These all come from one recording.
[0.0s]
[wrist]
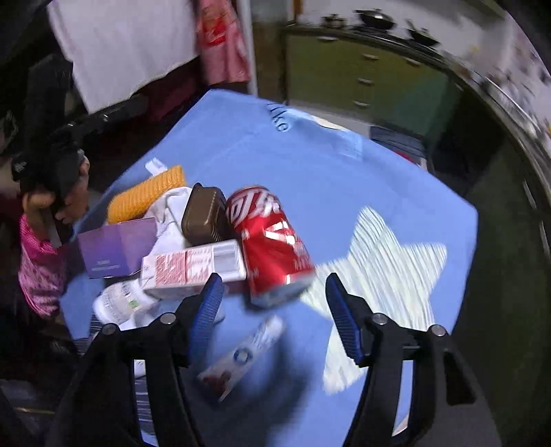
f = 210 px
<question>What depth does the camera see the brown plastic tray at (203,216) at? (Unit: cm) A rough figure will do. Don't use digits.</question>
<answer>Nineteen centimetres.</answer>
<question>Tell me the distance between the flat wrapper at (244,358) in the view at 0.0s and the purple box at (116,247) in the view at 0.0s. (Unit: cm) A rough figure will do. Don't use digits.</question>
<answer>Sixteen centimetres.</answer>
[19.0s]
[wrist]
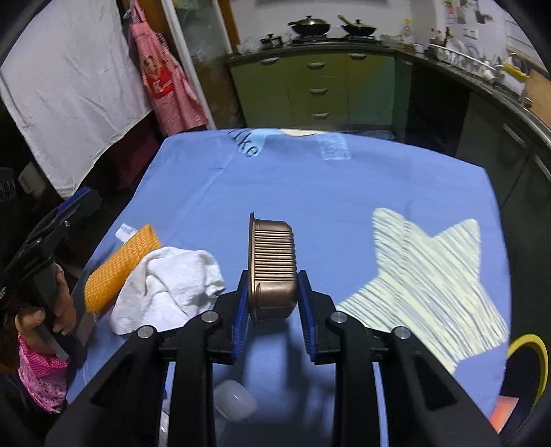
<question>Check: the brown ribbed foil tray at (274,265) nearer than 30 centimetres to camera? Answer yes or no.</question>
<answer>Yes.</answer>
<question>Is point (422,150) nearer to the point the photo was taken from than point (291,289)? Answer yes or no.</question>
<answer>No.</answer>
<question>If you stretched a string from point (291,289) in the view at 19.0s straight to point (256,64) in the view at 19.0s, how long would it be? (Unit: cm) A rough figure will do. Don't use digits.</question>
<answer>One hundred sixty-six centimetres.</answer>
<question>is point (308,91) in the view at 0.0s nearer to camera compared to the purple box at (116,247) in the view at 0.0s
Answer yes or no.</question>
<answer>No.</answer>
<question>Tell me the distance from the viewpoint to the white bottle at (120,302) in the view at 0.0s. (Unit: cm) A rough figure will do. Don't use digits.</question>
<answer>Seventeen centimetres.</answer>
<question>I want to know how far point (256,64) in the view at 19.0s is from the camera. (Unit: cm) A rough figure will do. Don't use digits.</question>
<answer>One hundred twenty-three centimetres.</answer>
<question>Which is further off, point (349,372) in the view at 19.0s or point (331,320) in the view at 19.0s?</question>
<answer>Point (331,320) in the view at 19.0s.</answer>
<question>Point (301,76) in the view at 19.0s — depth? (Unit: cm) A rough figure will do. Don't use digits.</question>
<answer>One hundred twenty-seven centimetres.</answer>
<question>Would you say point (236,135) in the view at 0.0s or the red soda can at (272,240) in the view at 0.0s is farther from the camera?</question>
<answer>Point (236,135) in the view at 0.0s.</answer>
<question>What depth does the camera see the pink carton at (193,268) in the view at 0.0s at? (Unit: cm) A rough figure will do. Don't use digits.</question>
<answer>Eighteen centimetres.</answer>
